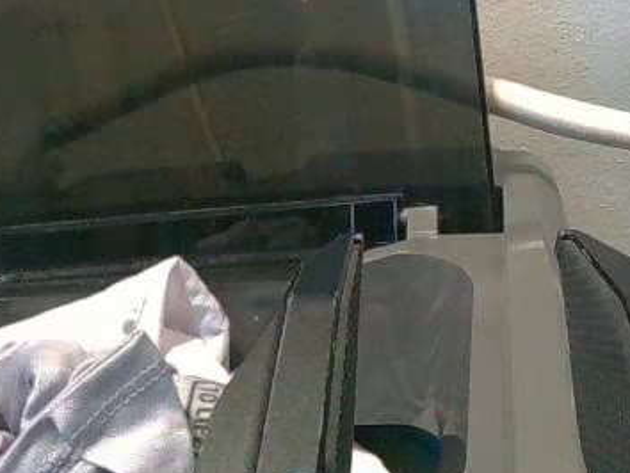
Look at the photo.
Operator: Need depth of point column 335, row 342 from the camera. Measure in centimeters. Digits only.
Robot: 8.3
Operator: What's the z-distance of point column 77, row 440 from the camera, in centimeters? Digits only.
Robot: 23.7
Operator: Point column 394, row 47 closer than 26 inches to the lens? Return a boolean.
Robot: True
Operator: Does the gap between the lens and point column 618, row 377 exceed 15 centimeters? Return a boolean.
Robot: False
